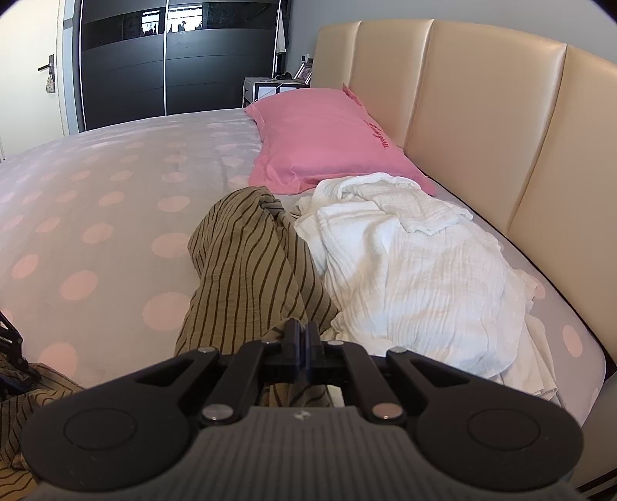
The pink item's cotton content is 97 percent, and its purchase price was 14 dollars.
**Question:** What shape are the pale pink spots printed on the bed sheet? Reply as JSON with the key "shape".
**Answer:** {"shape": "round"}

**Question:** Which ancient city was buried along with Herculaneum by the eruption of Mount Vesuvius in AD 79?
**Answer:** The city of Pompeii was buried by that eruption.

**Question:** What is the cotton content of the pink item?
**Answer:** The pink item's cotton content is 97 percent.

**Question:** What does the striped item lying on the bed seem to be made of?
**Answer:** It seems to be made of fabric.

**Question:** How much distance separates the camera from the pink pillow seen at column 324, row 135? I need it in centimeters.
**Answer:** ~65.7 cm

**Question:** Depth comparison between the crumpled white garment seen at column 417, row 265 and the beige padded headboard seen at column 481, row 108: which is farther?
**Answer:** The beige padded headboard

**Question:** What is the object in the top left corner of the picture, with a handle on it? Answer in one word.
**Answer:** Door

